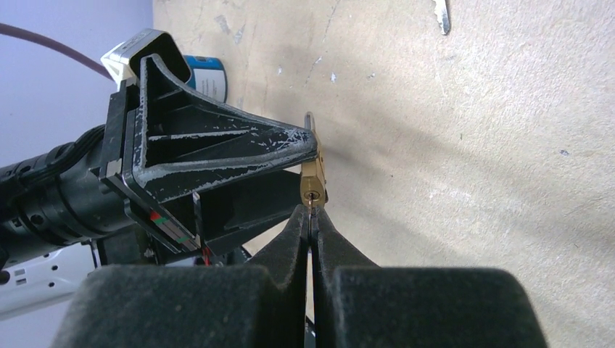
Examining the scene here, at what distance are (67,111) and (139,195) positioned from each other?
56.7 cm

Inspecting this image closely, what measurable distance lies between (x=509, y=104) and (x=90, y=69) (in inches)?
25.72

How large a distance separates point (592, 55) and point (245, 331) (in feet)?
0.542

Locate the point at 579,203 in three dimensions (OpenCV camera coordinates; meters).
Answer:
(0.116, 0.010, 0.135)

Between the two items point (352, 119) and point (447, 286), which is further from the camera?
point (352, 119)

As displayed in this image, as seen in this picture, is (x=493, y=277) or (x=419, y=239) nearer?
(x=493, y=277)

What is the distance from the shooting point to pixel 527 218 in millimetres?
152

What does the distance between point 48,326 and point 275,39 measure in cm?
104.8

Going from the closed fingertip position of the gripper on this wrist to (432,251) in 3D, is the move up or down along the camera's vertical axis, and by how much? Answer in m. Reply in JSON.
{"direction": "down", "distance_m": 0.030}

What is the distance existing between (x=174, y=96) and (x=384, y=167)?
0.449 feet

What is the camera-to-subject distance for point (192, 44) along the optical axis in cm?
43.2

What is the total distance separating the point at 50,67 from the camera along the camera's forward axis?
51.8cm

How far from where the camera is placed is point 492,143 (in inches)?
6.26

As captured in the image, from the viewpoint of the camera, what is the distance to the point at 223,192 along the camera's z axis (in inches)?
7.87

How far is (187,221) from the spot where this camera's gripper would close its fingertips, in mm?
71

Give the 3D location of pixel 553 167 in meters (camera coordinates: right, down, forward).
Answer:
(0.109, -0.005, 0.141)

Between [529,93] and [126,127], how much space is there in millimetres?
191

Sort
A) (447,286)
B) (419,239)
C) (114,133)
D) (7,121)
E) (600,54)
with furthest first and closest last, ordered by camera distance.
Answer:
1. (7,121)
2. (419,239)
3. (114,133)
4. (600,54)
5. (447,286)

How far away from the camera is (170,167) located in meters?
0.135

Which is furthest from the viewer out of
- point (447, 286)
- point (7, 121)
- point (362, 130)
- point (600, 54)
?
point (7, 121)

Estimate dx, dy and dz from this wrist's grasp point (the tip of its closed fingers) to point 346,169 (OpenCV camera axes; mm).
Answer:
(27, -23, 93)

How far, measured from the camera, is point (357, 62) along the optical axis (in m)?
0.217

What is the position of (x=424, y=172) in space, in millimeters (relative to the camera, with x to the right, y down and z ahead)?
(67, -4, 191)

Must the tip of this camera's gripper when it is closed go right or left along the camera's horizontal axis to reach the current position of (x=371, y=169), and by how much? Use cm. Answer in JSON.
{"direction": "right", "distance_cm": 4.3}

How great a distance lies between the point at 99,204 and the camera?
6.70 inches

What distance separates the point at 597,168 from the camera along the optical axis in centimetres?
12.9
